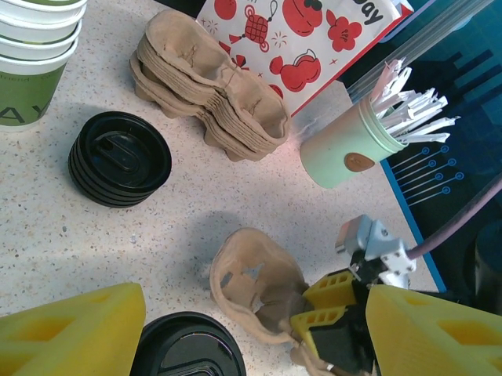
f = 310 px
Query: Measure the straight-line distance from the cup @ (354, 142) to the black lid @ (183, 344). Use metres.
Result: My estimate is 0.406 metres.
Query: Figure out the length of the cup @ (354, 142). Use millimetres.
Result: Approximately 153 millimetres.
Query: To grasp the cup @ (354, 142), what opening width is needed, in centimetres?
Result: The cup @ (354, 142): about 10.0 centimetres.
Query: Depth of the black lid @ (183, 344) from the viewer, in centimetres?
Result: That's 18.4 centimetres.
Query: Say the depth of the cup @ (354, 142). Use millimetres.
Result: Around 490 millimetres.
